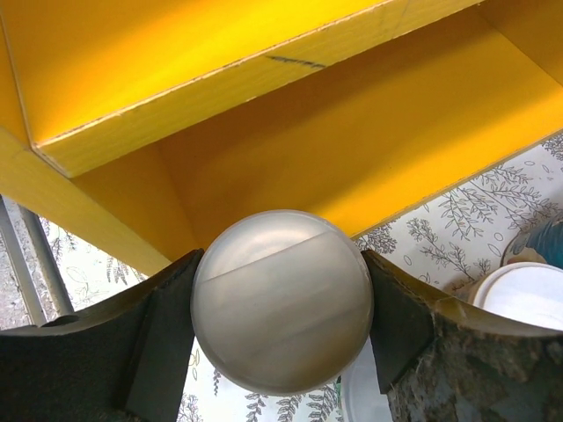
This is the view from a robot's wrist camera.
The depth of pixel column 86, row 349 is 62mm.
Measured from the camera, pixel column 98, row 164 is 79mm away.
The range from the camera to pixel column 243, row 18 is 79mm.
